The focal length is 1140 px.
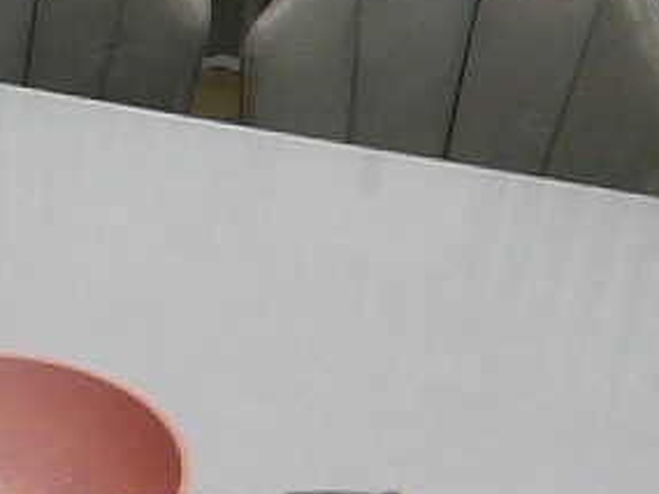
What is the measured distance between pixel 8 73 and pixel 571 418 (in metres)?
1.048

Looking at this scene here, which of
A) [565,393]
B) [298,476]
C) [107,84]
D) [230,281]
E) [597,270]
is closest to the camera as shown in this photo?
[298,476]

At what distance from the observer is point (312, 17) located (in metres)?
1.268

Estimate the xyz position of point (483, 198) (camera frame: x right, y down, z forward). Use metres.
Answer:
(0.112, -0.035, 0.846)

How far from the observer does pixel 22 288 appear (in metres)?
0.588

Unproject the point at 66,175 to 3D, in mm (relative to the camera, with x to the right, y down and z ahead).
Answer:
(-177, -49, 758)

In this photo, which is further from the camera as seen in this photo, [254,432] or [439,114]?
[439,114]

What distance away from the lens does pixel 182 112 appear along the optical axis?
4.266ft

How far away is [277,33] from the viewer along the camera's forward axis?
1.248m

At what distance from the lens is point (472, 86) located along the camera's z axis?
1.333 m

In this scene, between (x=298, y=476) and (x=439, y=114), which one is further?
(x=439, y=114)

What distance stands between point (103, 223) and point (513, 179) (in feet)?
1.152

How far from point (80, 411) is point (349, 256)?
1.057 feet

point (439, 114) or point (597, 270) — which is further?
point (439, 114)

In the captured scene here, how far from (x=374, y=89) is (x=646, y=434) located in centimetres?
82.6

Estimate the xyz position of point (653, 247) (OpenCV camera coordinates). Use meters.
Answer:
(0.219, 0.000, 0.804)

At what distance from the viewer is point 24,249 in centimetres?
63.5

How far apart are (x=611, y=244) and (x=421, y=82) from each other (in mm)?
577

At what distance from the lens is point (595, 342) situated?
642mm

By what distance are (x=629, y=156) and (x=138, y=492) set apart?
3.079ft

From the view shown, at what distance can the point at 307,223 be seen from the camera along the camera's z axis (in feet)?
2.444

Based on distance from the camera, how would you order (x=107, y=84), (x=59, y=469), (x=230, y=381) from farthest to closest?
(x=107, y=84)
(x=230, y=381)
(x=59, y=469)

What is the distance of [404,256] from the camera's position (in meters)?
0.720
